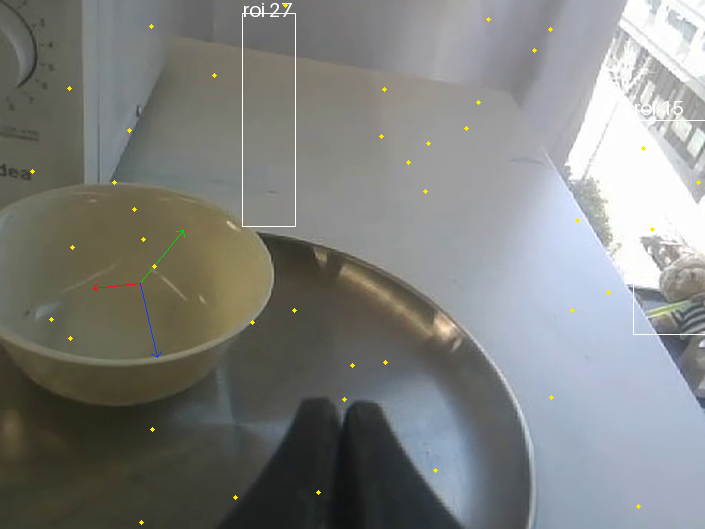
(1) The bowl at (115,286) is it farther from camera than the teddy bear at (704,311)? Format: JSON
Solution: {"value": false}
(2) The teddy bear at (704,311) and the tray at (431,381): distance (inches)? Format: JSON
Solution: {"value_in": 54}
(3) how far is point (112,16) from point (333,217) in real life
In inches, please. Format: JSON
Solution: {"value_in": 7}
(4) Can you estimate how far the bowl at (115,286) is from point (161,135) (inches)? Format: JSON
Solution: {"value_in": 8}
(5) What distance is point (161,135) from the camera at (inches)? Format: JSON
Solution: {"value_in": 21}
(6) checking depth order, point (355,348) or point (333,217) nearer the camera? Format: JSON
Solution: {"value": "point (355,348)"}
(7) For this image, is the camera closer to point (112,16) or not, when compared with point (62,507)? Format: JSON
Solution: {"value": false}
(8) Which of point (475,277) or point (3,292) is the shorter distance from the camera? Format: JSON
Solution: {"value": "point (3,292)"}
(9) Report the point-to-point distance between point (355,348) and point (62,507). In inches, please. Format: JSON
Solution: {"value_in": 6}
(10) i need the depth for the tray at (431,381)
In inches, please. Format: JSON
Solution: {"value_in": 14}
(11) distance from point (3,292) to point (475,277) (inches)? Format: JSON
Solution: {"value_in": 11}
